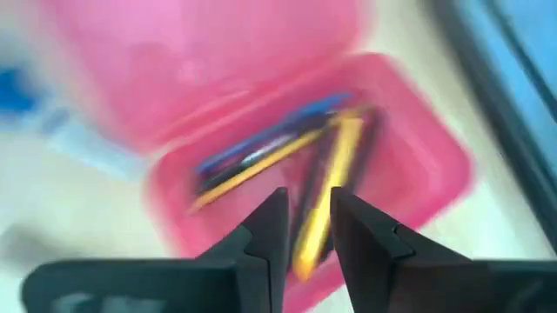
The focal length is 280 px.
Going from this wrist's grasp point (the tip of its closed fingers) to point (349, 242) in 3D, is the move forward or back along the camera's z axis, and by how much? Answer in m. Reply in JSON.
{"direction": "back", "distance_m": 0.027}

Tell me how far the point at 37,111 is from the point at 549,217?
44.3 centimetres

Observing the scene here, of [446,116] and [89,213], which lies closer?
[89,213]

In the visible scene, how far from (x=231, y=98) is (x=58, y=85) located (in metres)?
0.14

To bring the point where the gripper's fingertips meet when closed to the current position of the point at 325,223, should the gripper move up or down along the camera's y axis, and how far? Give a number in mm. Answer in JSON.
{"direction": "down", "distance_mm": 32}

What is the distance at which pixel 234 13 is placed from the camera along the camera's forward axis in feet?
0.84

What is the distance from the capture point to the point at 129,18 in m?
0.24

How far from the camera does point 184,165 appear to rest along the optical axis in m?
0.22

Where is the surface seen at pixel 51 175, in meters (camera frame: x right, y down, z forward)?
(-0.171, 0.015, 0.208)

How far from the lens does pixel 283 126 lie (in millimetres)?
236

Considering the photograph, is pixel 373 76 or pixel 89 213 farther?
pixel 373 76

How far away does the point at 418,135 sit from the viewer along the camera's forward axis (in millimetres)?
238

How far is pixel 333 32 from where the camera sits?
0.24 meters

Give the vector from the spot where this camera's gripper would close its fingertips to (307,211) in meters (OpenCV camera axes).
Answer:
(0.012, 0.024, 0.102)

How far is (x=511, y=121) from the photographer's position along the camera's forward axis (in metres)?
0.26

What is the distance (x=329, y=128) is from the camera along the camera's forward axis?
237mm

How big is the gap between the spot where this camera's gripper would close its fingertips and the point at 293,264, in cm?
10.5

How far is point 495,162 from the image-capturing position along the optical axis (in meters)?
0.26

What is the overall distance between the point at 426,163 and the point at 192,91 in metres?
0.21

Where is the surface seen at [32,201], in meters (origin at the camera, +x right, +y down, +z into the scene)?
(-0.181, 0.034, 0.202)

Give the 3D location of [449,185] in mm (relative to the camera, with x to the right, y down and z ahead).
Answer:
(144, 26, 232)

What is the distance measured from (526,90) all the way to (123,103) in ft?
1.21

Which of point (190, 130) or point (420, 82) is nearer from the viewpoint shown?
point (190, 130)

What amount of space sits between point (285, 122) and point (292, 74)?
0.132 ft

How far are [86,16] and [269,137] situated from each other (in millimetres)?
192
